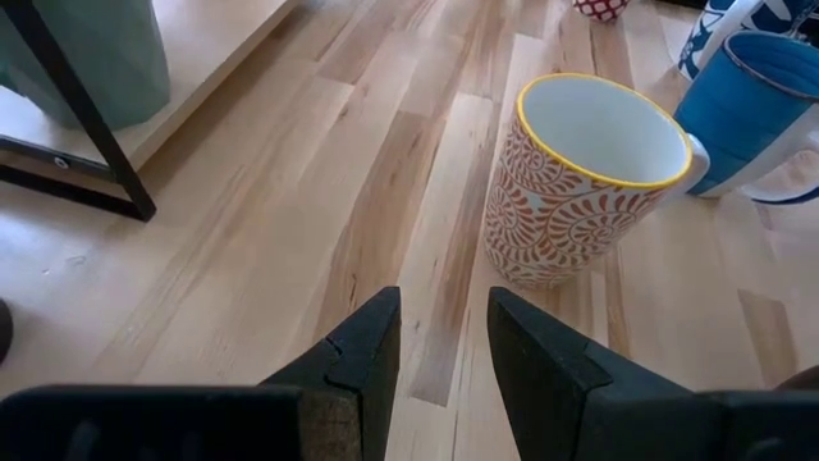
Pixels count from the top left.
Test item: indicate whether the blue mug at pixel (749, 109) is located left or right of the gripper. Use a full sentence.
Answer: With the gripper as reference, the blue mug at pixel (749, 109) sits to the right.
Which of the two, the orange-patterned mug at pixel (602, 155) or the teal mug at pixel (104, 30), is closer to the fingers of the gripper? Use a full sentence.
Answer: Out of the orange-patterned mug at pixel (602, 155) and the teal mug at pixel (104, 30), the TCP is closer to the orange-patterned mug.
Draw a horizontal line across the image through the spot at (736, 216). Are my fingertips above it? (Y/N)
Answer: N.
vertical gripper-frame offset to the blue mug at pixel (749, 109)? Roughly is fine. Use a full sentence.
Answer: The gripper's vertical error to the blue mug at pixel (749, 109), expressed in its own frame, is 4 cm up.
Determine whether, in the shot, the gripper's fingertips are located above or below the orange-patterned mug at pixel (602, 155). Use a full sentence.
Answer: In the shot, the gripper's fingertips are below the orange-patterned mug at pixel (602, 155).
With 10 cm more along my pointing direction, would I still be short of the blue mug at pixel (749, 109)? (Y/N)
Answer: Y
